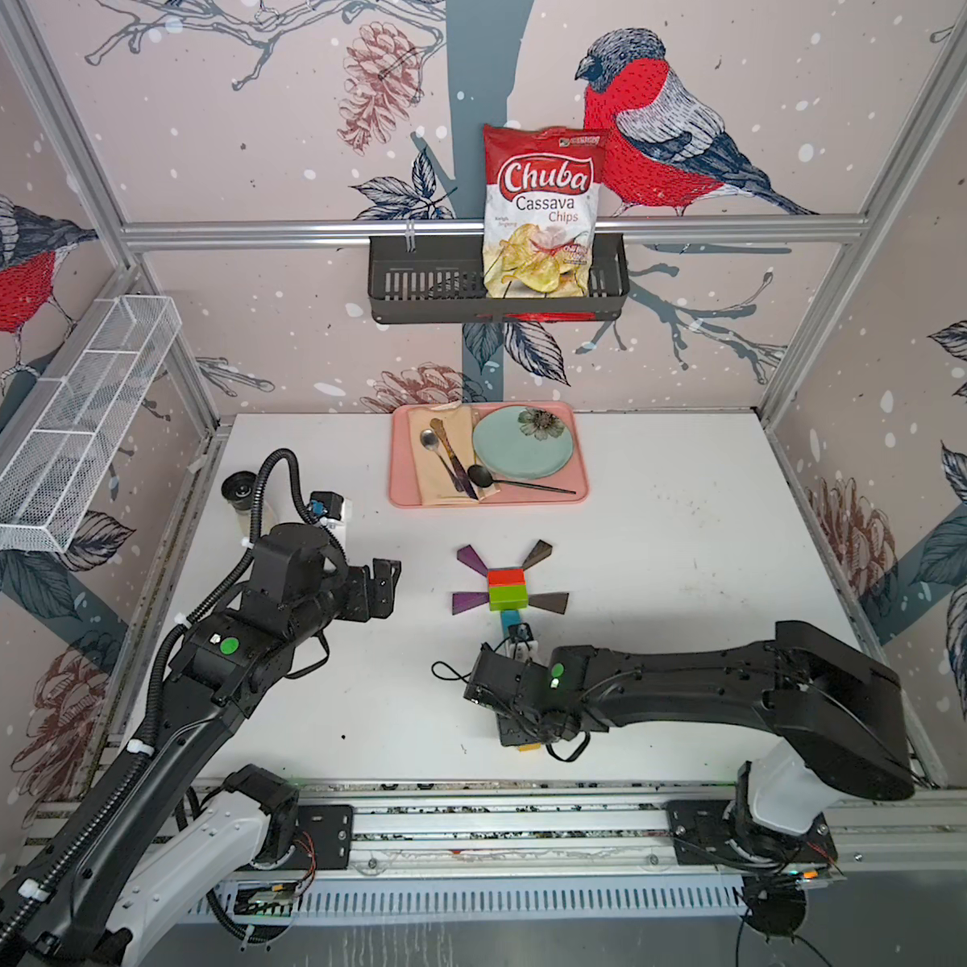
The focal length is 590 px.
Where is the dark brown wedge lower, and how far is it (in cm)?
(541, 549), 99.2 cm
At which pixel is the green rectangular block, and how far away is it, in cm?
(504, 596), 94.4 cm
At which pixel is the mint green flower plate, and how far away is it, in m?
(520, 441), 1.177 m
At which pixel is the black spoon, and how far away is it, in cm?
(478, 475), 111.5 cm
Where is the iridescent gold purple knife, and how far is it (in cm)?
(436, 421), 121.0 cm
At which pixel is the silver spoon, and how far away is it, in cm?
(429, 439), 116.5 cm
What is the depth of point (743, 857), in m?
0.726
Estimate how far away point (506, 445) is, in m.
1.163
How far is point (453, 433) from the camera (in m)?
1.191
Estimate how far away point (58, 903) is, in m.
0.390
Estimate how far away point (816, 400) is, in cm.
117.8
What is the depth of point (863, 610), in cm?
99.8
